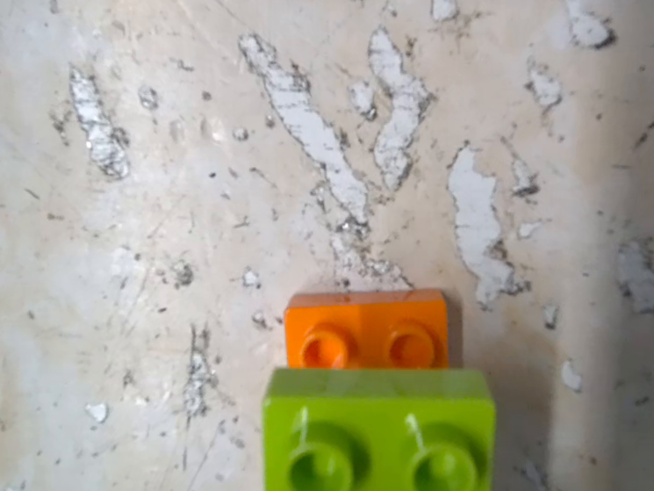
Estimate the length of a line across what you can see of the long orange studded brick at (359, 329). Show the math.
Actual span ≈ 3.2 cm
Opposite edges: (284, 329), (449, 329)
Span in pixels = 449 - 284 = 165 px
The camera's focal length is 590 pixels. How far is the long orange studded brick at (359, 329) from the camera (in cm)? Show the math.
Depth = focal length × actual span / span in pixels = 590 × 3.2 / 165 = 11.4 cm
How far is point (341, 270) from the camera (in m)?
0.122
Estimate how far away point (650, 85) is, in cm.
11.6
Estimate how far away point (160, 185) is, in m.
0.120
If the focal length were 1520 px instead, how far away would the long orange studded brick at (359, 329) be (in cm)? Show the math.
Depth = focal length × actual span / span in pixels = 1520 × 3.2 / 165 = 29.5 cm
